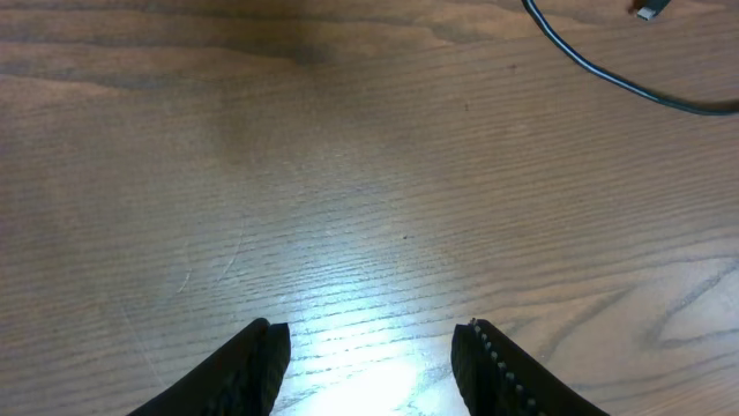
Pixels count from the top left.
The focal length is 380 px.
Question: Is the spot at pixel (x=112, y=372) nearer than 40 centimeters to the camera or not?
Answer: yes

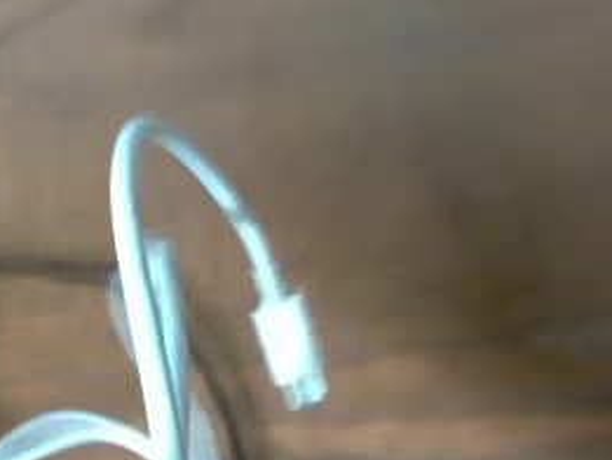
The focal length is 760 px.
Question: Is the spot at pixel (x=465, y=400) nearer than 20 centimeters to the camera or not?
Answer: no

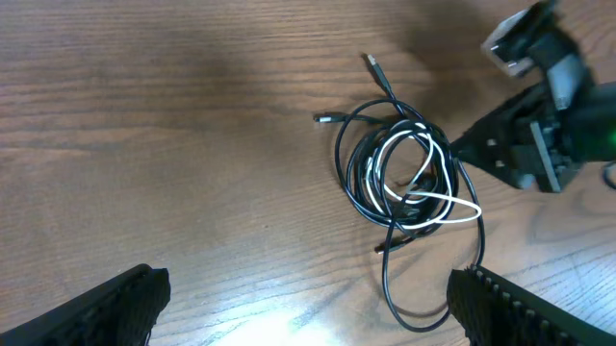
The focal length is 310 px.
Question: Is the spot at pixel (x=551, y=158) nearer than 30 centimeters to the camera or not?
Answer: yes

